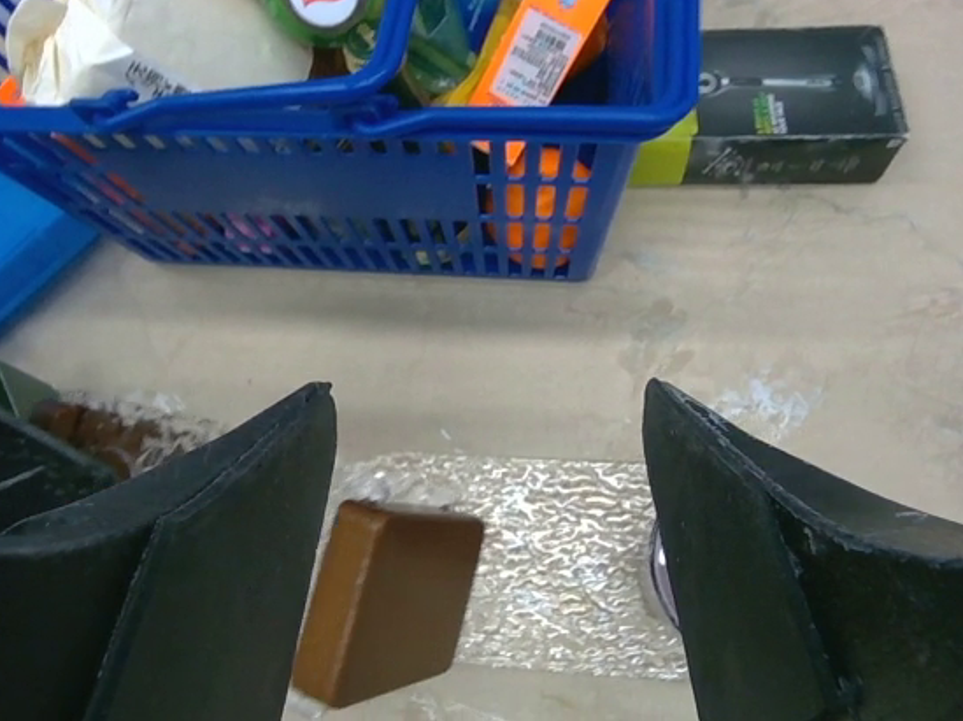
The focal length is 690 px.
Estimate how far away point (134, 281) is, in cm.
50.6
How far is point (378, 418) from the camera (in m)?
0.447
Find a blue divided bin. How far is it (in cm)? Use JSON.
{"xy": [300, 176], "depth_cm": 35.5}
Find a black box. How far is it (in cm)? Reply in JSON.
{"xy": [800, 106], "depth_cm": 45.3}
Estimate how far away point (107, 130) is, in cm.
29.7
